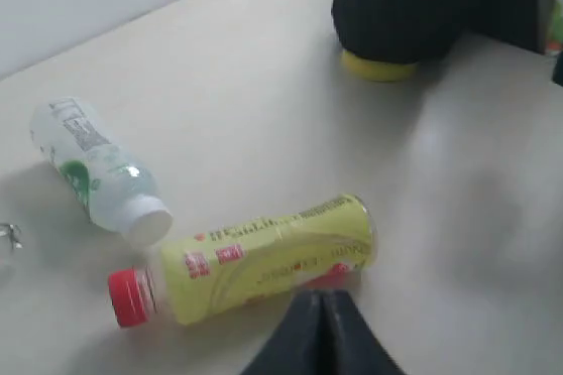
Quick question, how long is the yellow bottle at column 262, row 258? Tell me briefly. Around 19.6 cm, longest side.
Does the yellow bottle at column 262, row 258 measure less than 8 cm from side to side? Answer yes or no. yes
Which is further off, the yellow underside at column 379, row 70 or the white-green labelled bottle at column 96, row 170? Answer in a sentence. The yellow underside is more distant.
